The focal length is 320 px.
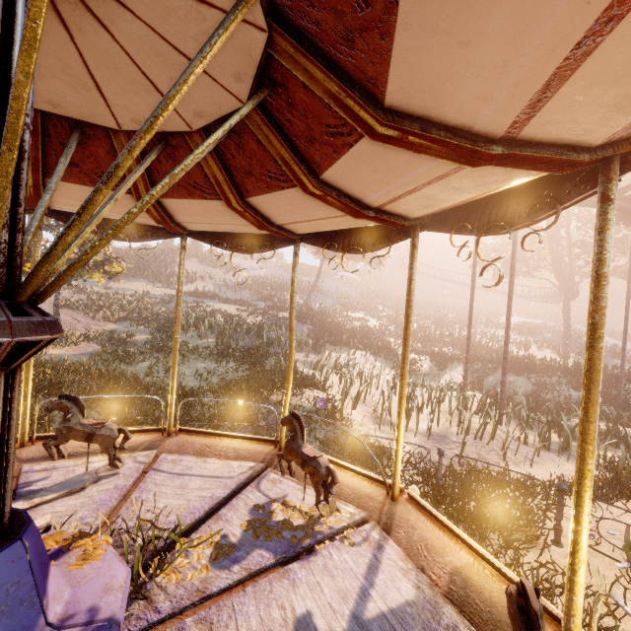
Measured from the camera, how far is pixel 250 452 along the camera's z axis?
4938mm

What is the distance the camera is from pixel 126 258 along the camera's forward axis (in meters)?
41.4

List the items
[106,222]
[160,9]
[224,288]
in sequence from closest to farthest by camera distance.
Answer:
[160,9], [106,222], [224,288]

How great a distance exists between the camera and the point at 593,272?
7.05ft

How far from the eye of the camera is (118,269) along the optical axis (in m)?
14.6

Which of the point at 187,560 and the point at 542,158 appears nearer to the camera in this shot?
the point at 542,158

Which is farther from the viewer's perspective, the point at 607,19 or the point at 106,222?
the point at 106,222

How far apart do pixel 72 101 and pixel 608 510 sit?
10.7m

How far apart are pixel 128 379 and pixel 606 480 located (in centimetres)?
1362

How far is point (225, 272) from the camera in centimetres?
4553

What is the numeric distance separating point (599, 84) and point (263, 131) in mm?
2135

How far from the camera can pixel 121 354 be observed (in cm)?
1241

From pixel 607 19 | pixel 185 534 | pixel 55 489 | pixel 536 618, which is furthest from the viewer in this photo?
pixel 55 489

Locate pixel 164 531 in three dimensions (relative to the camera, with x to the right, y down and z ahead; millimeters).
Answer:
(-1477, 2113, 3080)

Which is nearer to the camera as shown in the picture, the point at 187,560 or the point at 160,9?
the point at 160,9

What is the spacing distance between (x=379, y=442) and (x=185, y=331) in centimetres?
1436

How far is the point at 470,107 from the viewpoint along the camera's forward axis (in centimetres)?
166

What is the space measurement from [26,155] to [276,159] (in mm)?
1703

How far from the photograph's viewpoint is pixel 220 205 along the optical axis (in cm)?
370

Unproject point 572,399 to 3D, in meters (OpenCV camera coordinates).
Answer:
(13.61, 4.47, 16.72)

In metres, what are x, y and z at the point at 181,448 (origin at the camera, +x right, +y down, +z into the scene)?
(-2.12, 2.10, 5.00)

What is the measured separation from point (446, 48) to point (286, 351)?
15.4m

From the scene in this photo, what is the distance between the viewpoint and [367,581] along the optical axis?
279 centimetres
